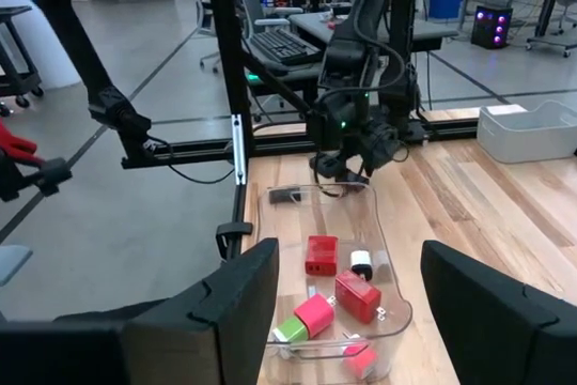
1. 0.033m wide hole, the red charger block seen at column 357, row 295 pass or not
No
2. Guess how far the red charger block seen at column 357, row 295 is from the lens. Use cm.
Estimated at 42.9cm.
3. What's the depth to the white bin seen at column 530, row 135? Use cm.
Maybe 70.9cm.
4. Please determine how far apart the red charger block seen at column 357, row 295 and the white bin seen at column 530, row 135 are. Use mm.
Roughly 540mm in a straight line.
